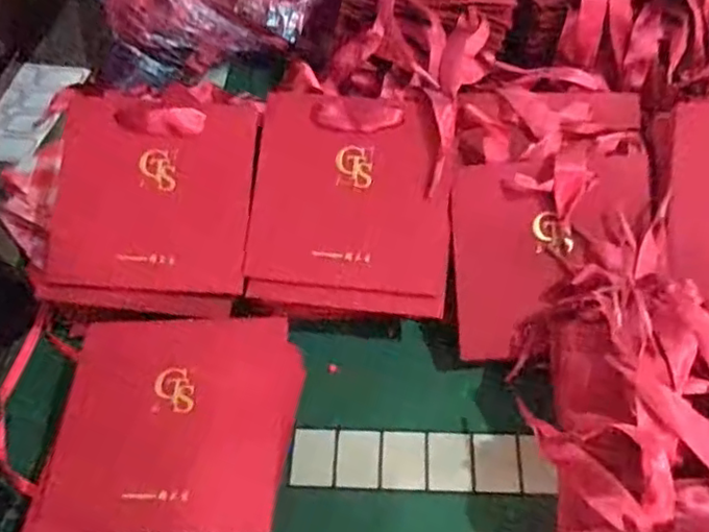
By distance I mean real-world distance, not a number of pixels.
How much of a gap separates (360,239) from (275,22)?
0.289 meters

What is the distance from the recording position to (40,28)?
627 mm

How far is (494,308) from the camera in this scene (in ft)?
1.540

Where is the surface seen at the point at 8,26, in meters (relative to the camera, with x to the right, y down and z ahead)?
(-0.300, -0.208, 0.569)

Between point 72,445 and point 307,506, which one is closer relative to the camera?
point 72,445

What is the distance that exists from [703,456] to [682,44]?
355 millimetres

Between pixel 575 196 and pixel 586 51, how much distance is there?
0.165 m

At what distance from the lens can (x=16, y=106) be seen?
0.672 meters

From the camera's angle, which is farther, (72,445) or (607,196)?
(607,196)

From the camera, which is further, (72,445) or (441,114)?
(441,114)

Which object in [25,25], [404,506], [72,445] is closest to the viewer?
[72,445]

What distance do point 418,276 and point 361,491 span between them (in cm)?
15.0

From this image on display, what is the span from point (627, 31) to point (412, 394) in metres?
0.352

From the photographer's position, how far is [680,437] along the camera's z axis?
0.351 metres

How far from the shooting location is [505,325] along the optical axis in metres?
0.469

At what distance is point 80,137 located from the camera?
1.529 feet

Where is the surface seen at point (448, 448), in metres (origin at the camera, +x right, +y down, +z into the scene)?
(0.064, 0.124, 0.447)

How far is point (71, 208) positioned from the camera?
46.6cm

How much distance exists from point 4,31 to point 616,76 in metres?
0.523

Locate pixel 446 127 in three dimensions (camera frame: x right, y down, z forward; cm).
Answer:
(6.5, -9.8, 46.3)

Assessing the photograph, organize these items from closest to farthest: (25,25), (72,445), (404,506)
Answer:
(72,445), (404,506), (25,25)

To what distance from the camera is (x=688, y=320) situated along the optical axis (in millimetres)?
387

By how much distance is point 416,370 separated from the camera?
48.0 cm
